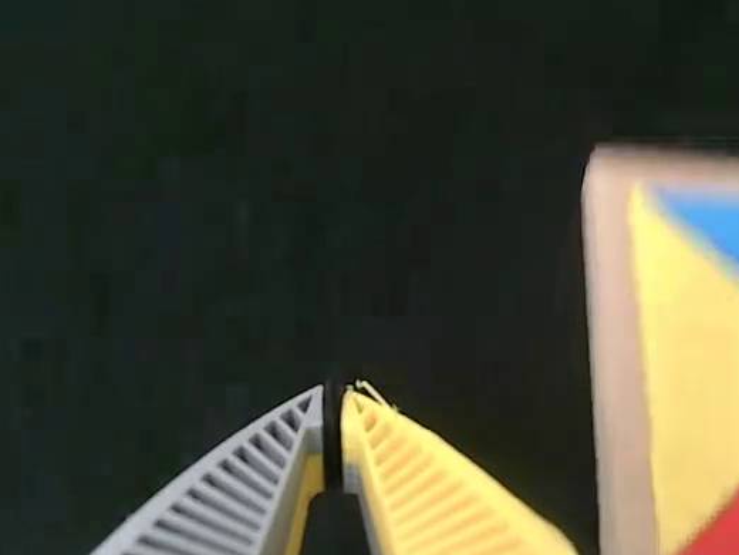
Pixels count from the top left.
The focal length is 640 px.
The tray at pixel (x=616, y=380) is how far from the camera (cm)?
16
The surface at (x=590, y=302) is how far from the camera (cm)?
16
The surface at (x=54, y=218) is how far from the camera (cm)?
17
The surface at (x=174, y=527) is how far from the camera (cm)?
9
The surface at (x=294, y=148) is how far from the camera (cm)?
18
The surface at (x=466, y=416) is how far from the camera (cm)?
15
